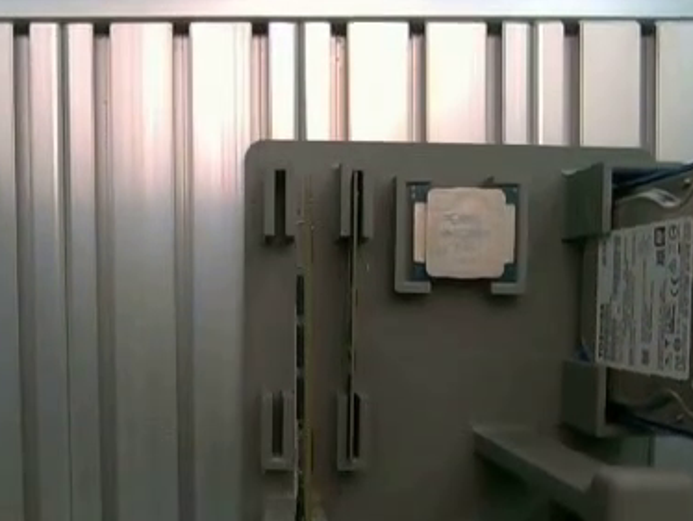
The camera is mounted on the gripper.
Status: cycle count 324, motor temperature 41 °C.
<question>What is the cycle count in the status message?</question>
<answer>The cycle count is 324.</answer>
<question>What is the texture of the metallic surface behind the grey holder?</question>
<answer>Ridged, with straight parallel grooves</answer>
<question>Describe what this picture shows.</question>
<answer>A grey holder with a square silver processor, thin boards standing in slots, and a labelled device at the right sits on a ridged metallic surface.</answer>
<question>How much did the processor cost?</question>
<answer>I can't tell the processor's price from the photo.</answer>
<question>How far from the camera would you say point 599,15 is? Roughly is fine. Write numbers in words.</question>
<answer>forty centimetres</answer>
